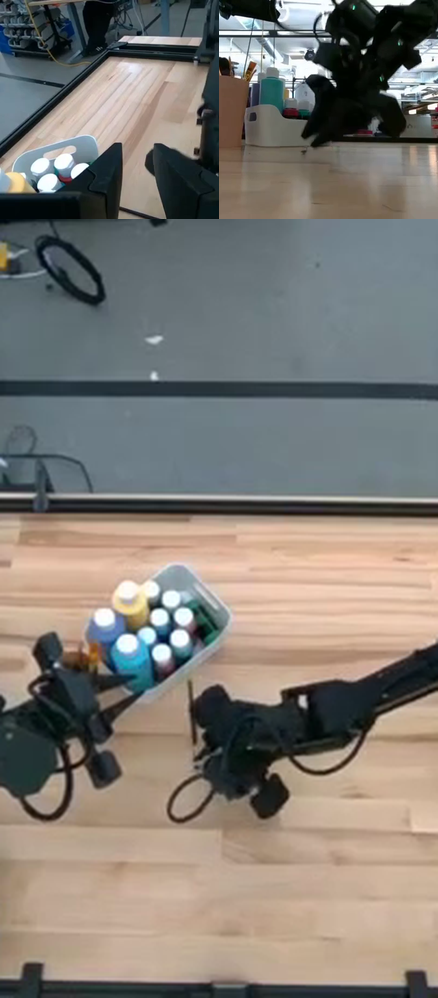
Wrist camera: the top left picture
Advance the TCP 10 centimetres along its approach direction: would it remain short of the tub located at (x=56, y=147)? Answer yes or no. Yes.
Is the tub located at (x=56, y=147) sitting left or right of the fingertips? left
